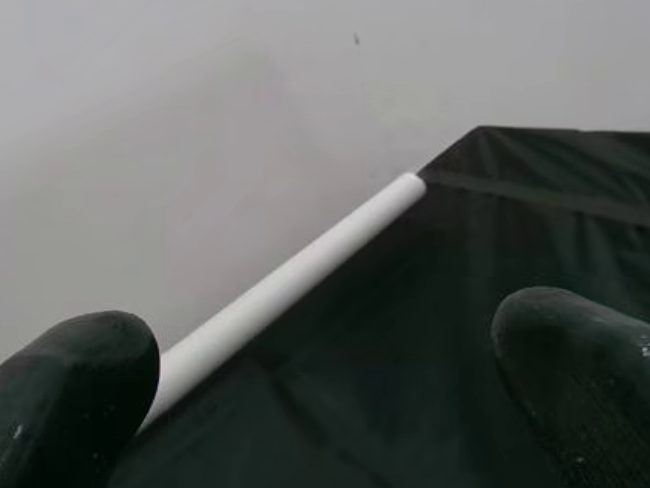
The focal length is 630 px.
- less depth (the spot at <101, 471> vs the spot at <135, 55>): the spot at <101, 471>
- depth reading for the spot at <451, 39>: 0.807 m
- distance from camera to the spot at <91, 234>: 0.570 m
